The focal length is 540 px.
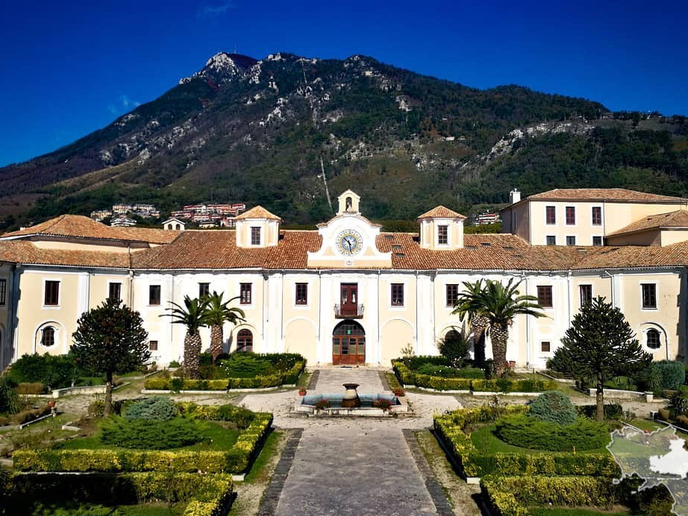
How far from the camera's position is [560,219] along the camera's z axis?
136 ft

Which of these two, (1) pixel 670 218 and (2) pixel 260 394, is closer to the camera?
(2) pixel 260 394

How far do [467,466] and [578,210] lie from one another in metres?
31.7

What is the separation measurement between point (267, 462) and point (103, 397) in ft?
45.7

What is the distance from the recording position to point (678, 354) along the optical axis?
101 ft

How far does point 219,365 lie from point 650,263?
26302mm

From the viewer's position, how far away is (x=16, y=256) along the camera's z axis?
32359mm

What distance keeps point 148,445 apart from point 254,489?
439 cm

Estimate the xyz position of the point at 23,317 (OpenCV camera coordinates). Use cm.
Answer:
(-1922, 357, 3230)

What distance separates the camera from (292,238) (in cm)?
3994

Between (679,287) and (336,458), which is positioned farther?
(679,287)

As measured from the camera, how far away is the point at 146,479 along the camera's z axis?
12920 millimetres

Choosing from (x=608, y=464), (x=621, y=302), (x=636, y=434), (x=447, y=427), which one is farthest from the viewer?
(x=621, y=302)

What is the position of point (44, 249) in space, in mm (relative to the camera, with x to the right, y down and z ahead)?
(-19409, -545, 34959)

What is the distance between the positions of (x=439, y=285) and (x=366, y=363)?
279 inches

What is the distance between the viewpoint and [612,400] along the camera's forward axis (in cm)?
2500

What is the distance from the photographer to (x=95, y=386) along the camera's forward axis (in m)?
28.2

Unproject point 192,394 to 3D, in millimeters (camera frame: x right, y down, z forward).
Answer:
(-7755, 6965, 27383)

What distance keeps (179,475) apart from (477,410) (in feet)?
40.6

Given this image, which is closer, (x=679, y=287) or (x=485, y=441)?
(x=485, y=441)

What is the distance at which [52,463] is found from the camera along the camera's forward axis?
15028 mm

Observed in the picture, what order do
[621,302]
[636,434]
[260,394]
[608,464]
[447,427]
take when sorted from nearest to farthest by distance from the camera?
1. [636,434]
2. [608,464]
3. [447,427]
4. [260,394]
5. [621,302]

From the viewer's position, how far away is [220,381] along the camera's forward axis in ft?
91.2
